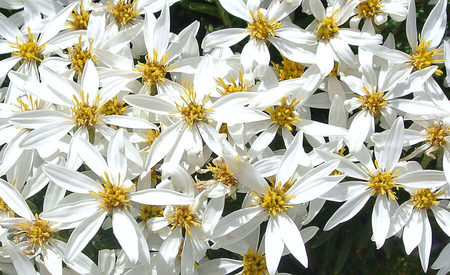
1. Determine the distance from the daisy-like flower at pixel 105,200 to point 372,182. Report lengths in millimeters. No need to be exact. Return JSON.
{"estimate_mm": 52}
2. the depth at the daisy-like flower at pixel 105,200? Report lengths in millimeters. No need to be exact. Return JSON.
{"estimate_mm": 137}
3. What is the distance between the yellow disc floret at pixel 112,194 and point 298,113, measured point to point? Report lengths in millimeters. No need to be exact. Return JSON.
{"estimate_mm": 41}
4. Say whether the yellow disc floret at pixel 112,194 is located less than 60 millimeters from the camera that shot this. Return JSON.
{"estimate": false}
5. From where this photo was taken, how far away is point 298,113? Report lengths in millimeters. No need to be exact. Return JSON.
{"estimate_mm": 148}
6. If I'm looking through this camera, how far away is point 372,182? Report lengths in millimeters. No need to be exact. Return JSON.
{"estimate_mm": 142}
